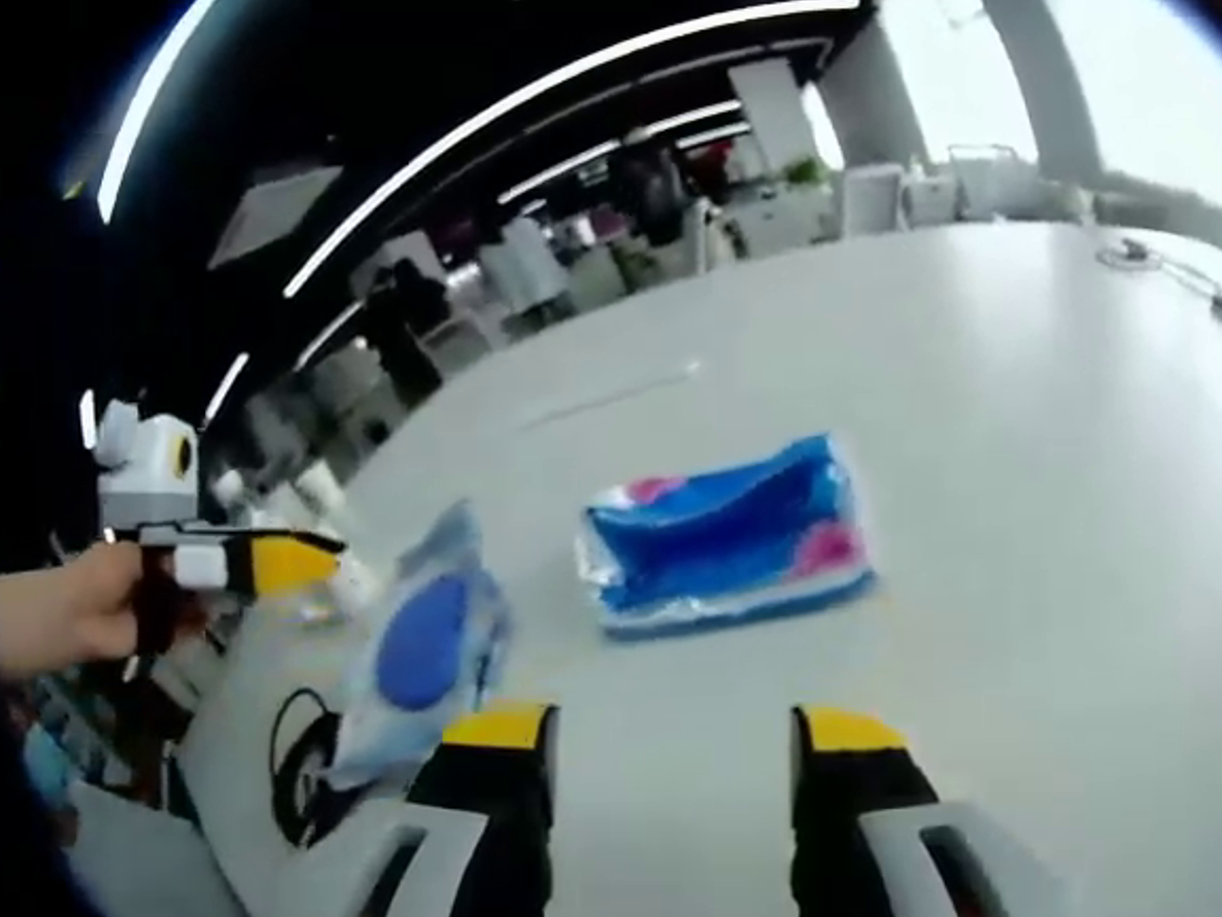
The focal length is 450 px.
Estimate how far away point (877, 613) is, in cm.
16.9
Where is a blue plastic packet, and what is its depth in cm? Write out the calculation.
Location: (757, 541)
Edges: (583, 580), (856, 511)
Apparent span = sqrt((856 - 583)**2 + (580 - 511)**2) = 282 px
Real span ~ 13.8 cm
Distance = focal length * real span / apparent span = 450 * 13.8 / 282 = 22.0 cm
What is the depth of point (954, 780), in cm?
10.5
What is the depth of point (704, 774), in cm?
14.4
